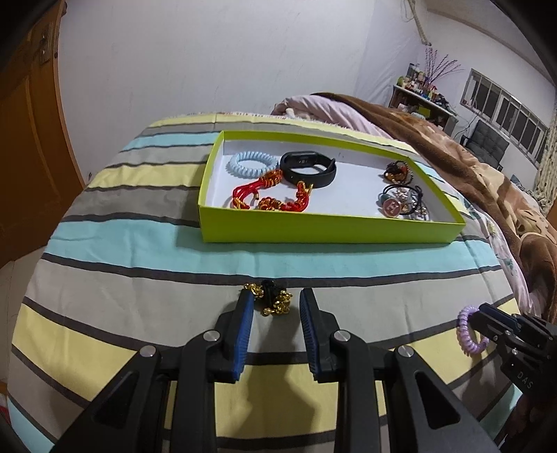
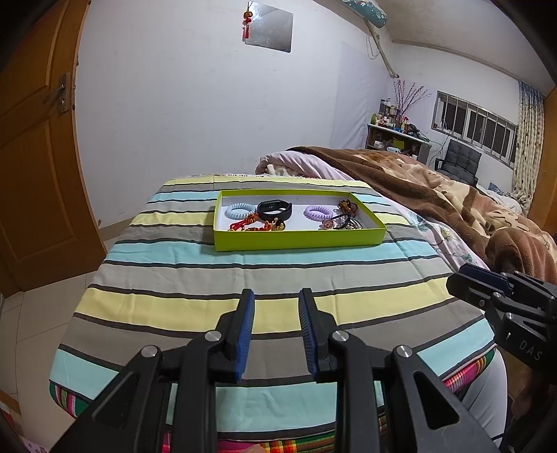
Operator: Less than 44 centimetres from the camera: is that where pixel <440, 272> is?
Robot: yes
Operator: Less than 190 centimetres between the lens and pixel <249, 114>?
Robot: yes
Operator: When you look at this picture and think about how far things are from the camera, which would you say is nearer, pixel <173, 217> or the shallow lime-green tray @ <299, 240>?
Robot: the shallow lime-green tray @ <299, 240>
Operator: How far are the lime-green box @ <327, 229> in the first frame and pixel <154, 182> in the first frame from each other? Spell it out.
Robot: eighteen centimetres
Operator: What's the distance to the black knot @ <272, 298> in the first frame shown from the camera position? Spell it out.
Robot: thirteen centimetres
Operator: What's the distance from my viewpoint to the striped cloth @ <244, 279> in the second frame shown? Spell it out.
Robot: twenty-six centimetres
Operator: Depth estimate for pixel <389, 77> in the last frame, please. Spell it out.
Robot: one hundred ninety centimetres
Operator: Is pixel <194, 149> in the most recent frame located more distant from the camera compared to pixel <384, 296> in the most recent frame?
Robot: yes
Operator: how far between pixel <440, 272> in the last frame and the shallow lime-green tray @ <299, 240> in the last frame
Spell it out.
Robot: twenty-six centimetres
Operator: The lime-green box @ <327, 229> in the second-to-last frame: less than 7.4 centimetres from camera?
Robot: no
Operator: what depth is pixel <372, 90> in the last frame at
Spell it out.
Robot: one hundred eighty-eight centimetres
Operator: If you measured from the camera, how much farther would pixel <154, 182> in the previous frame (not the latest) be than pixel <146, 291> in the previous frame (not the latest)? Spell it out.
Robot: eight centimetres
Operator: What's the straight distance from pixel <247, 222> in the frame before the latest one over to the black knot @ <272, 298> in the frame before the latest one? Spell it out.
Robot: five centimetres
